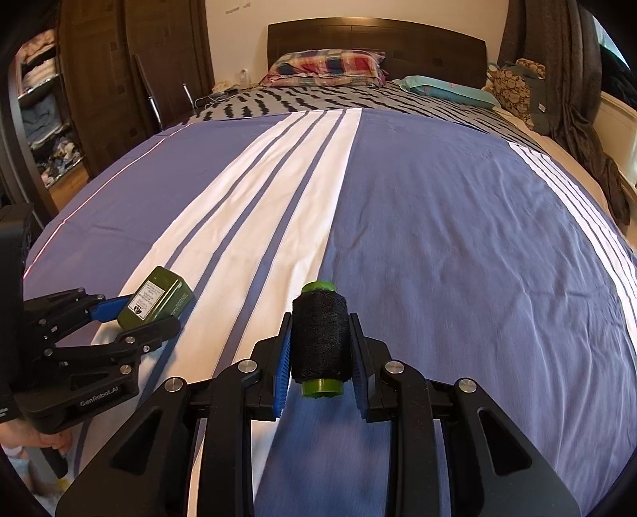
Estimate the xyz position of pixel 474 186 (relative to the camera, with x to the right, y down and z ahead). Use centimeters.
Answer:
(23.0, -11.1, 29.4)

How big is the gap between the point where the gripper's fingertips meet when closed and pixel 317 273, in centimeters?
7.1

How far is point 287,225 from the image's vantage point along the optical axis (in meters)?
0.239

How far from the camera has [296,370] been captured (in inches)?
3.84

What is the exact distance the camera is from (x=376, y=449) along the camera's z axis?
0.101 m

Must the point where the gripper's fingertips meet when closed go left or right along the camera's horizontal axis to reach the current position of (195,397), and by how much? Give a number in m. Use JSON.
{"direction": "left", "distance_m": 0.043}

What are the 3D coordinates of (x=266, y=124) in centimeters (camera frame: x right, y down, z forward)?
(-12.7, -34.3, 53.6)

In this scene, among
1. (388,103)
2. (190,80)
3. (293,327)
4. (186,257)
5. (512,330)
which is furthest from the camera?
(190,80)

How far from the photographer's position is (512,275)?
0.178 m

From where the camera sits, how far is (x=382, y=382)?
7.4 cm

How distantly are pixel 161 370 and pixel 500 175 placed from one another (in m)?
0.539

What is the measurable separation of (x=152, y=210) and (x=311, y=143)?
288 mm

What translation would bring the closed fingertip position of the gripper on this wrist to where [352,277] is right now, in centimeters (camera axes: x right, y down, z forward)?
(2.6, -2.4, 6.1)

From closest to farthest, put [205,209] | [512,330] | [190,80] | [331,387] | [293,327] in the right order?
[331,387] < [293,327] < [512,330] < [205,209] < [190,80]

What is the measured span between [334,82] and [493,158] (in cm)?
98.3

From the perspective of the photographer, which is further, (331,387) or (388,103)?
(388,103)

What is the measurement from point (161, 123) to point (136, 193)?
117.3 cm

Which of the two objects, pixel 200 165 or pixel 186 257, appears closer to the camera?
pixel 186 257

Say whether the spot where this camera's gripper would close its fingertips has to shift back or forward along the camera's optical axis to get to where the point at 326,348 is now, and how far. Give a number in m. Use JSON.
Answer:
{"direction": "back", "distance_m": 0.031}

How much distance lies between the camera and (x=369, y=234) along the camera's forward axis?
0.732 feet

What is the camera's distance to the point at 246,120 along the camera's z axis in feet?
1.983

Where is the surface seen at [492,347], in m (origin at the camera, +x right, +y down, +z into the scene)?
(0.122, 0.060, 0.132)

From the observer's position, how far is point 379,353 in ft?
0.295

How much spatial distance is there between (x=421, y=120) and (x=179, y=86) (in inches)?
63.20

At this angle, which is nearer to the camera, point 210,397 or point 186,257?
point 210,397

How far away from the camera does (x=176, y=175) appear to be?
1.214 ft

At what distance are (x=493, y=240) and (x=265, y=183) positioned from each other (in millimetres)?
286
